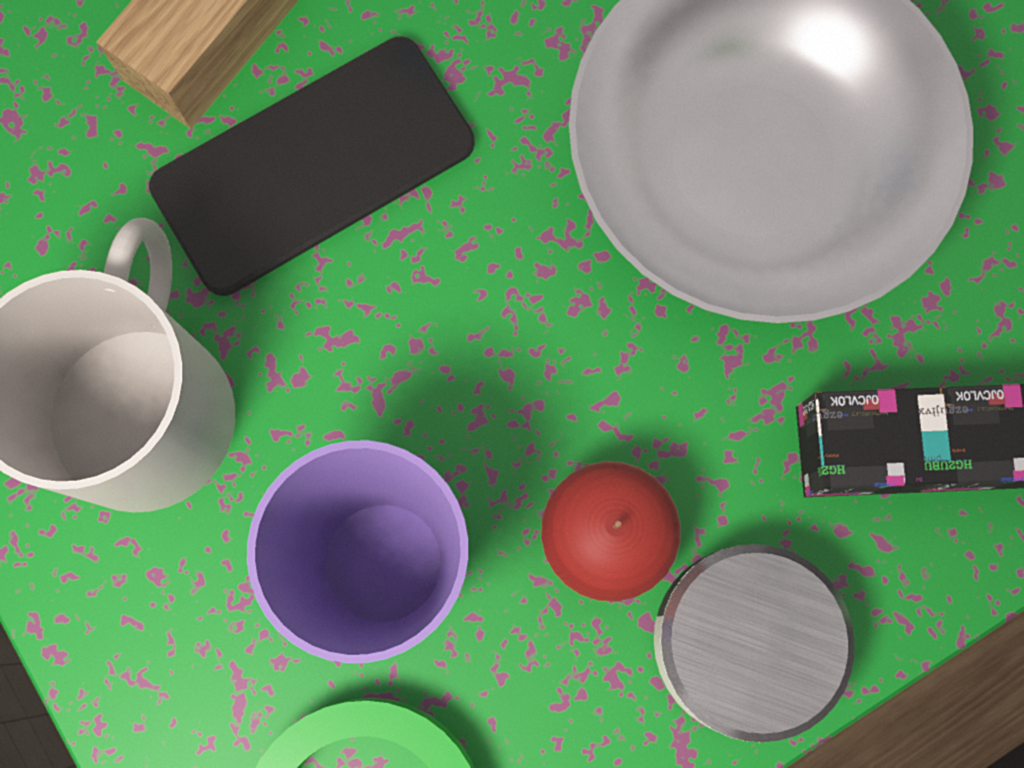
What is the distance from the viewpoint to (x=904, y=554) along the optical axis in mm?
575

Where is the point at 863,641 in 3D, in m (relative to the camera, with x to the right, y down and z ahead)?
(0.163, 0.119, 0.567)

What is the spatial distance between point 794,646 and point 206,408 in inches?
10.85

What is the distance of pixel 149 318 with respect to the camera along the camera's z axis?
21.89 inches

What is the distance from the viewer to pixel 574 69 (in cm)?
62.2

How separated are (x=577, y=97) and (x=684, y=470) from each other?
0.599 feet

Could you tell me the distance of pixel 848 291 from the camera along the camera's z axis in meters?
0.566

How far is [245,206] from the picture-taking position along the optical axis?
0.598m

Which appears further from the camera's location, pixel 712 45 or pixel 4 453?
pixel 712 45

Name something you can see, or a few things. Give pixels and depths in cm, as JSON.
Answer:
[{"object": "bowl", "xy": [772, 148], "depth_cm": 61.0}, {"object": "phone", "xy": [311, 165], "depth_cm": 60.2}]

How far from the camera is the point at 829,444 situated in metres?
0.545

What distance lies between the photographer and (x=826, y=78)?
61.3 centimetres

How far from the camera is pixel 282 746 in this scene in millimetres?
533

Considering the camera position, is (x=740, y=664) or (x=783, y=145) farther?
(x=783, y=145)

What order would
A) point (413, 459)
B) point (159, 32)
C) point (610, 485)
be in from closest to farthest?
point (413, 459) → point (610, 485) → point (159, 32)

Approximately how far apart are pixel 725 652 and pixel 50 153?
0.406 meters

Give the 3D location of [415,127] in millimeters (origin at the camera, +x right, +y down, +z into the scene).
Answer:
(-48, -127, 606)

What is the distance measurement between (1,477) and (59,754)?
0.695 metres
